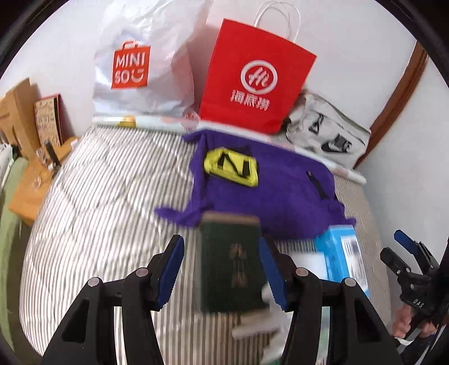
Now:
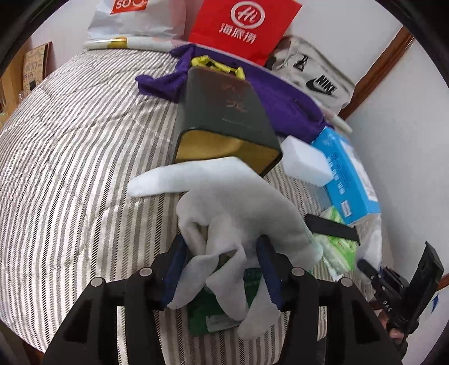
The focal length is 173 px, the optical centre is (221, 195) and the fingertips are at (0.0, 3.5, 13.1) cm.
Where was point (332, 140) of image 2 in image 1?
[333, 243]
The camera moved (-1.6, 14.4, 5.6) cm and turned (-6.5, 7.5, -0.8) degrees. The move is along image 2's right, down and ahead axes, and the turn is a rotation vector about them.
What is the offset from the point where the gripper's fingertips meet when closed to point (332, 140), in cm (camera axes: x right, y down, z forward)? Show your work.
Same point in image 1: (333, 243)
Lens distortion: too large to triangulate
Depth ≈ 22.2 cm
Right of the camera ≈ 17.5 cm
Down from the camera ≈ -8.6 cm
From the fingertips = (right, down, depth) - fingertips = (17.5, -8.6, 22.2) - (0.0, 3.5, 13.1) = (17.5, -12.1, 9.1) cm
Would closing now pinch that exact spot? no
